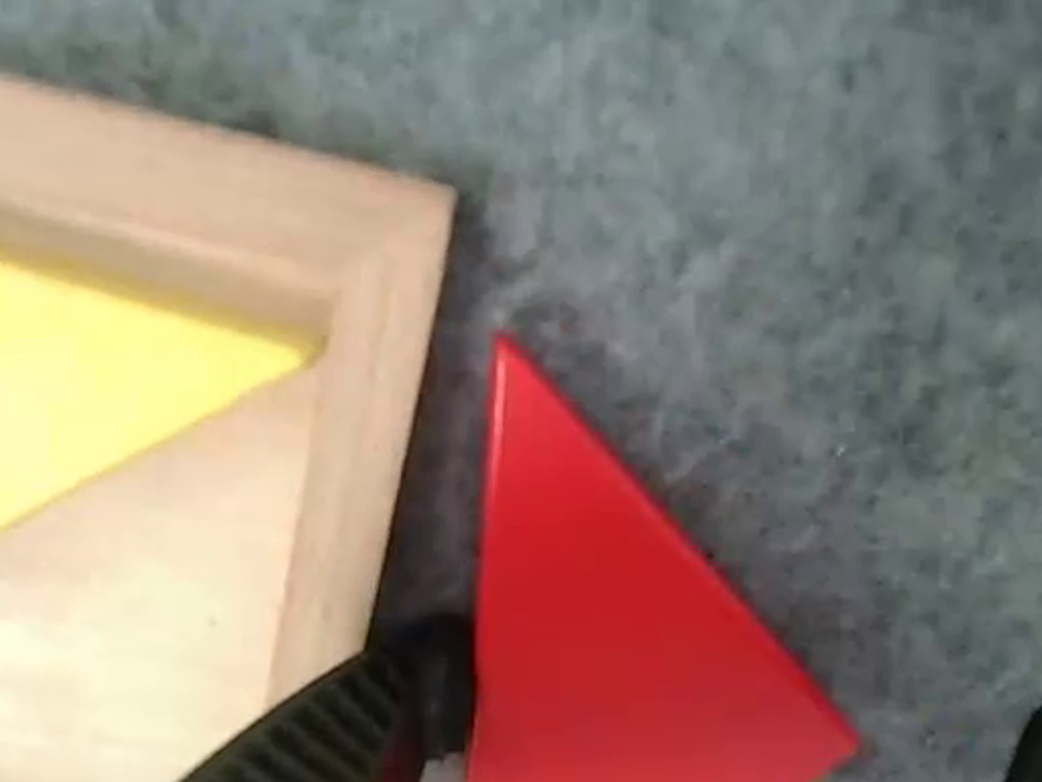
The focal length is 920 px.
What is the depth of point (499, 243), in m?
0.100
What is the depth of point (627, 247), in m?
0.100
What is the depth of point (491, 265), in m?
0.101
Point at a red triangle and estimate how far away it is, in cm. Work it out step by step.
Position in the image: (613, 673)
Edge pixels: (475, 657), (810, 678)
Size in pixels = sqrt((810 - 475)^2 + (678 - 657)^2) = 336 px
True size: about 4.1 cm
Depth = focal length * true size / size in pixels = 920 * 4.1 / 336 = 11.2 cm
